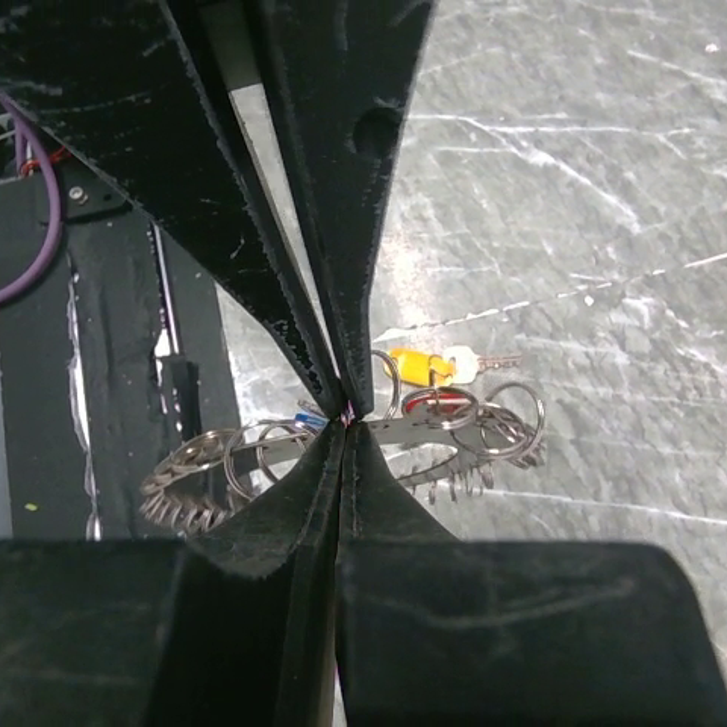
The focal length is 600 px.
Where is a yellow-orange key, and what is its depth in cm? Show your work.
Position in the image: (414, 364)
Edges: (397, 364), (454, 376)
Size in the image = √((454 − 397)² + (376 − 364)²) = 58 px
True size ≈ 3.9 cm
Depth = focal length × true size / size in the image = 600 × 3.9 / 58 = 40.3 cm
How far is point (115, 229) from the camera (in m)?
0.45
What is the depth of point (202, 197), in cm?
8.7
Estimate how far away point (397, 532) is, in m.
0.08
